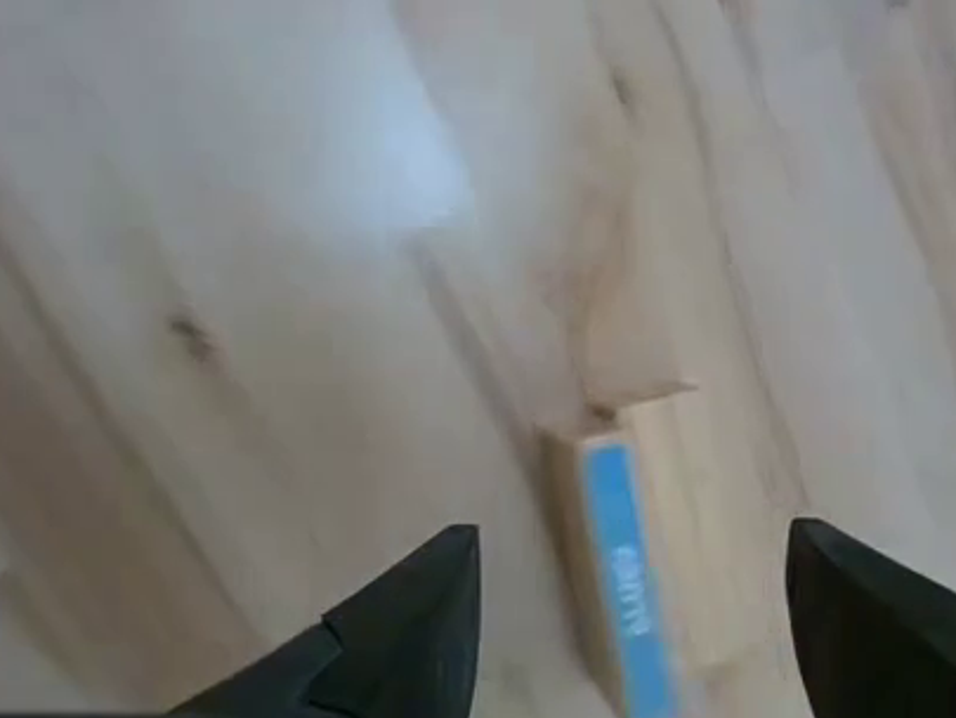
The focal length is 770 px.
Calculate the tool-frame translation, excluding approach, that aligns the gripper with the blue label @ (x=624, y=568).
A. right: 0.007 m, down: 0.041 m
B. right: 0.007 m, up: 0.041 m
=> A. right: 0.007 m, down: 0.041 m
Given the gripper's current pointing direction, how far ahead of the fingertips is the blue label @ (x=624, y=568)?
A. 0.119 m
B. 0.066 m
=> B. 0.066 m
